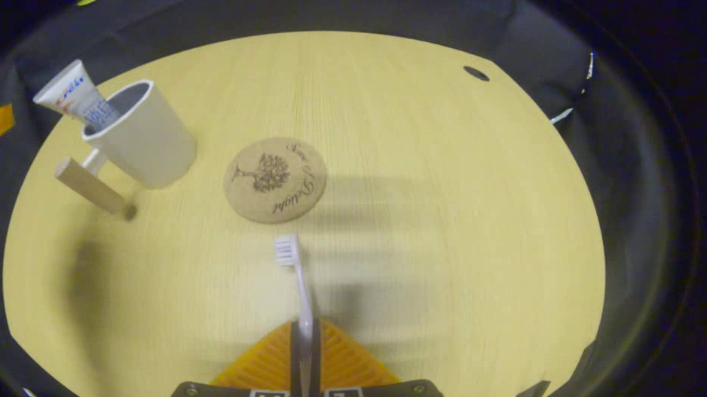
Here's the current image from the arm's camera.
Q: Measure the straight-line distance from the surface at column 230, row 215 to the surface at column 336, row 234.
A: 3.6 in
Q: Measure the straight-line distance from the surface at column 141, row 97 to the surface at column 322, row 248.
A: 8.9 in
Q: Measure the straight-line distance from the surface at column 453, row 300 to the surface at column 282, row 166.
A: 7.7 in
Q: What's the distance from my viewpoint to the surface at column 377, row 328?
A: 6.2 in
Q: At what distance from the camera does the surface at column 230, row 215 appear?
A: 7.2 in
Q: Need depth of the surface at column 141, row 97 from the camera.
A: 5.4 in
